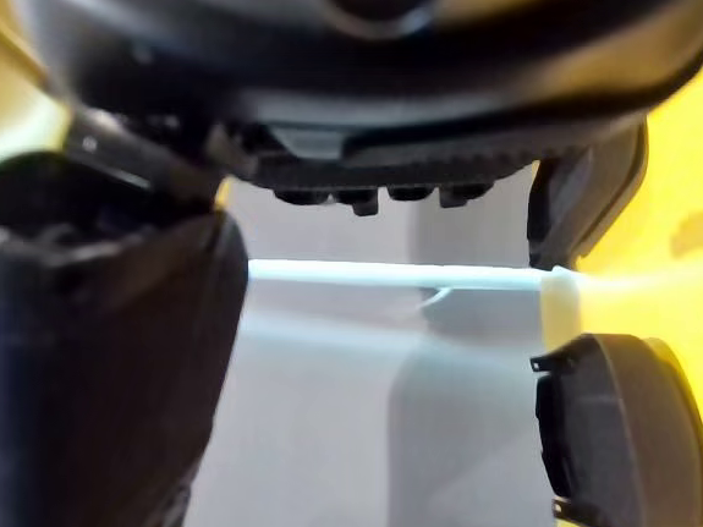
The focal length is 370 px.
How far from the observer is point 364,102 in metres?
0.05

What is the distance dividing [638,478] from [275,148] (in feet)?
0.88

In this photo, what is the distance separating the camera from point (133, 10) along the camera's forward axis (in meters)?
0.04

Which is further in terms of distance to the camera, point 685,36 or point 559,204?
point 559,204

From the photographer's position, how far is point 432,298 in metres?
0.99

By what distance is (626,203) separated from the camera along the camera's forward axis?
1.023 feet

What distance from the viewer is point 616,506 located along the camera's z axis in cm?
23.6

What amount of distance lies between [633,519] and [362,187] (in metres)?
0.27

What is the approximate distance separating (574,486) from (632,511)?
116 millimetres

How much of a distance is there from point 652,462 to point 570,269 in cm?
29.8

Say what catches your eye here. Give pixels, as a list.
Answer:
- housing (624, 438)

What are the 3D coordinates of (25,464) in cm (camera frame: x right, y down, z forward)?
(-3.2, 2.0, 3.5)

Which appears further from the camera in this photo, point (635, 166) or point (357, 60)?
point (635, 166)

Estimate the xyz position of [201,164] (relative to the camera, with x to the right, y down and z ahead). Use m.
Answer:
(-0.022, -0.015, 0.055)

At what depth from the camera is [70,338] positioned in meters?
0.03

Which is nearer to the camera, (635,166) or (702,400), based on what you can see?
(702,400)

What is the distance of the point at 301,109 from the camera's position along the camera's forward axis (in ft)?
0.17

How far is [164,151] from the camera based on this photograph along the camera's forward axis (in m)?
0.05
